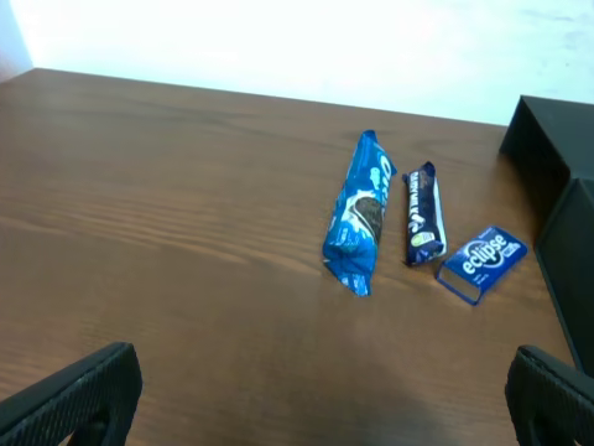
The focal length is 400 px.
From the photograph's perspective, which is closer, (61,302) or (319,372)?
(319,372)

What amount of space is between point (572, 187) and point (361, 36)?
37.1 cm

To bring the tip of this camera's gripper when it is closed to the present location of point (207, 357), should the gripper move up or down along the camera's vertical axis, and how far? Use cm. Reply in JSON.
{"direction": "down", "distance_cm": 5.5}

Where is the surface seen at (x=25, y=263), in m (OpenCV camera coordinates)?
(-0.215, 0.032, 0.330)

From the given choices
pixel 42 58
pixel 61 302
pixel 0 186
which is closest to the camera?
pixel 61 302

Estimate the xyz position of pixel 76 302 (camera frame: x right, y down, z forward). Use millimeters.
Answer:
(-160, 58, 301)

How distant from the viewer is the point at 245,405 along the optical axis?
24.4cm

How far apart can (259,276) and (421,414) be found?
15.4 cm

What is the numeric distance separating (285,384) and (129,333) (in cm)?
11.4

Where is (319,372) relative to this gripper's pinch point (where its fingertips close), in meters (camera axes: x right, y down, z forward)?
(0.010, 0.064, 0.167)

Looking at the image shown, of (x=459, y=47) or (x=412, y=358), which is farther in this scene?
(x=459, y=47)

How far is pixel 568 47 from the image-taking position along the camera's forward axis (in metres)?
0.525

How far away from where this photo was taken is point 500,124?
60.1cm

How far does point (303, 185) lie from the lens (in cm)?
42.7

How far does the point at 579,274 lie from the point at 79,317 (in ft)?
1.195

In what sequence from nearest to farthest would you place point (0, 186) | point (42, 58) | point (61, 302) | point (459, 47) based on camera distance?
point (61, 302) → point (0, 186) → point (459, 47) → point (42, 58)

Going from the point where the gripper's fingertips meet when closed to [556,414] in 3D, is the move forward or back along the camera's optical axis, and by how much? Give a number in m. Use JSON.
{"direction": "back", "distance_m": 0.021}

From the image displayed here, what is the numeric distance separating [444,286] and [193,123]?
0.378 metres

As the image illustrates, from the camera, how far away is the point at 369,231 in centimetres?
30.9

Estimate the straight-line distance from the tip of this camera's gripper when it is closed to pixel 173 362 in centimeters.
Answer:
19.9

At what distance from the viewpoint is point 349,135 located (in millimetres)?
522

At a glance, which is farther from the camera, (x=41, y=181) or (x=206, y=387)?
(x=41, y=181)

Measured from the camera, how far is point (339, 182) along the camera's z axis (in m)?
0.434

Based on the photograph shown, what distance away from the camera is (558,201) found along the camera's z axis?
1.064ft

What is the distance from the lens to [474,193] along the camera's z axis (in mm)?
426

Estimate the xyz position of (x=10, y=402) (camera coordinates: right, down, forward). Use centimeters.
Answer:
(-4.7, 2.9, 6.8)

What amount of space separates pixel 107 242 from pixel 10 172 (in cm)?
16.6
